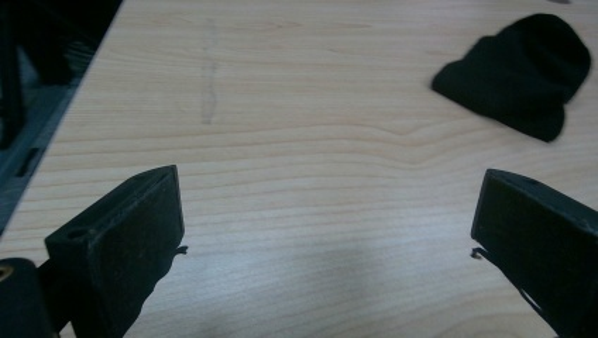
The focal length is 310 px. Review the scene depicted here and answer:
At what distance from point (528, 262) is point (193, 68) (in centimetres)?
22.6

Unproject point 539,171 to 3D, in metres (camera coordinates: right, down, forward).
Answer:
(0.146, 0.001, 0.185)

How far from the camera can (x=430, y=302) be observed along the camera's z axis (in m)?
0.126

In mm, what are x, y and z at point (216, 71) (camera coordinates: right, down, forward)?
(-61, -73, 226)

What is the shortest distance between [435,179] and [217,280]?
0.126 metres

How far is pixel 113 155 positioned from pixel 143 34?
0.473 ft

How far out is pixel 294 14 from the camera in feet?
1.018

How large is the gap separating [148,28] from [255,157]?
7.17 inches

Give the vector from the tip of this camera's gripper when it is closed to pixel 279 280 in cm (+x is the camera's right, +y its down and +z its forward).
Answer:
(-1.8, 3.9, 1.3)

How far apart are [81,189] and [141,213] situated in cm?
10.6

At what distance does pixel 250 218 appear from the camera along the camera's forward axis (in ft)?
0.475

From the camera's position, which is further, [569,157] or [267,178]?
[569,157]

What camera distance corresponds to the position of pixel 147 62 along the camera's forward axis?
0.746ft

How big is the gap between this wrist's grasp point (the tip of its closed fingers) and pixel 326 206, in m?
0.042

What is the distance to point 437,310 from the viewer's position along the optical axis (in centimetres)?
12.4

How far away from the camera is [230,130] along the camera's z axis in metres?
0.185

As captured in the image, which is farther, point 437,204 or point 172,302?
point 437,204

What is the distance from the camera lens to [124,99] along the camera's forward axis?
0.196 m

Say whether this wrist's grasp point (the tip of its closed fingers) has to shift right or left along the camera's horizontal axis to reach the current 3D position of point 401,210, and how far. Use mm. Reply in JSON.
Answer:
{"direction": "right", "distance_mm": 42}

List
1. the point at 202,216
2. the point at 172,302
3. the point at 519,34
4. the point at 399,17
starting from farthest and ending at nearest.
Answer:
1. the point at 399,17
2. the point at 519,34
3. the point at 202,216
4. the point at 172,302

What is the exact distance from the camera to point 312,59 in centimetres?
25.1

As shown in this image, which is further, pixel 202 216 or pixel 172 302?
pixel 202 216

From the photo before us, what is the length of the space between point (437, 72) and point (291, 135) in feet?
0.433

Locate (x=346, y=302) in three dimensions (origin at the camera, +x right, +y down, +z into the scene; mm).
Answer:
(19, 53, 123)

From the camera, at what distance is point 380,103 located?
0.218 metres

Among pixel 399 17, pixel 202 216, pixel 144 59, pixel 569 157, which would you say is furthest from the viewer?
pixel 399 17

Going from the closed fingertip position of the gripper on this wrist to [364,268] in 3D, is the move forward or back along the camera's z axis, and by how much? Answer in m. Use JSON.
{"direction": "forward", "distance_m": 0.020}
